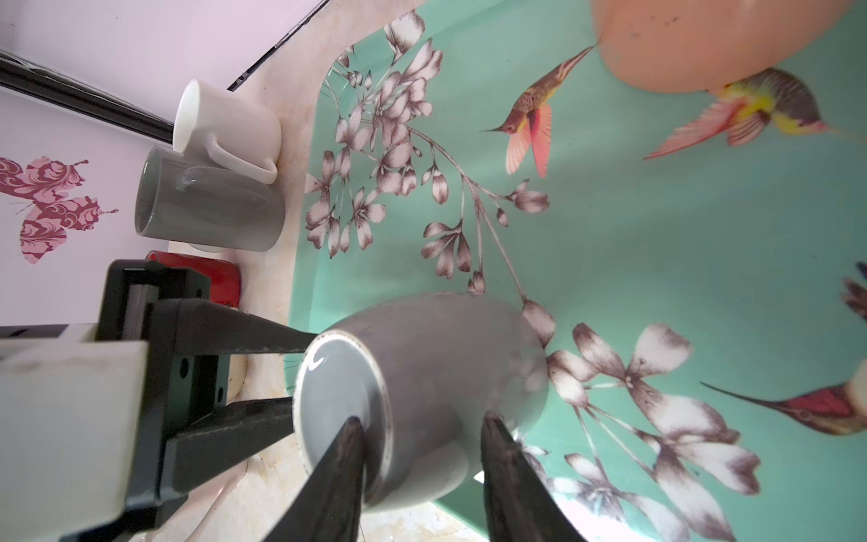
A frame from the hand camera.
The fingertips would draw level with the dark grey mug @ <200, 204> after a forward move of 21 centimetres.
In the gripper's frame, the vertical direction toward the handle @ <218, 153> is up.
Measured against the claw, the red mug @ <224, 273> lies left.
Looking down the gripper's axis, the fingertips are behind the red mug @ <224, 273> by 27 centimetres.
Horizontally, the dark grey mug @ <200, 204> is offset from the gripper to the left.
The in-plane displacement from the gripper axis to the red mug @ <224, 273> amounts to 25 centimetres to the left and 10 centimetres down.
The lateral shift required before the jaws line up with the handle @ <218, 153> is 21 centimetres to the left.
